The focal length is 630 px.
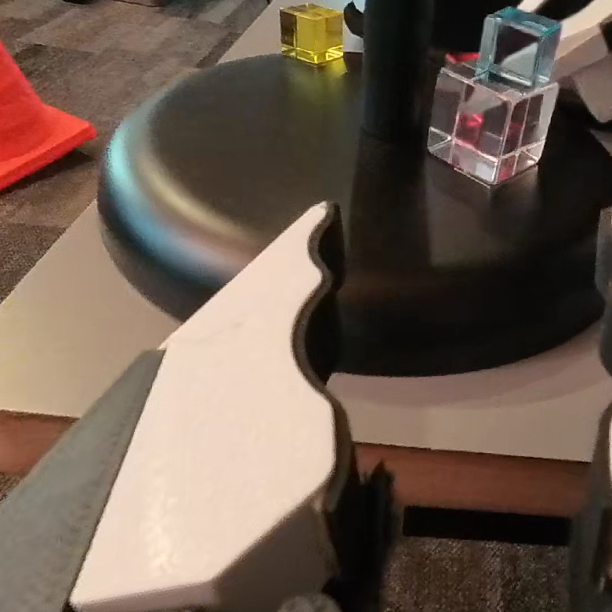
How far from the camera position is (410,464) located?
0.202 meters

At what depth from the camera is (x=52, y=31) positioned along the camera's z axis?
96.92 inches

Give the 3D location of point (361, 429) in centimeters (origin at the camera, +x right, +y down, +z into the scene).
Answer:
(2.0, 3.9, 20.4)

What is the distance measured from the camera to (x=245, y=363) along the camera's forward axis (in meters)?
0.096

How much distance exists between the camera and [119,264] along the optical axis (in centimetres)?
26.5

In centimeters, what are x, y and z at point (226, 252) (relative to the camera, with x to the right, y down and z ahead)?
(-2.3, -1.8, 23.0)

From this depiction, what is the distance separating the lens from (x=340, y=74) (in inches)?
13.53

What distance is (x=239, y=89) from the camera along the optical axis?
32.1cm

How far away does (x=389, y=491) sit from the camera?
210mm

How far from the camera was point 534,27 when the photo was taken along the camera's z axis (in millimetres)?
226

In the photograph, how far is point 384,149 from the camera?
0.911ft
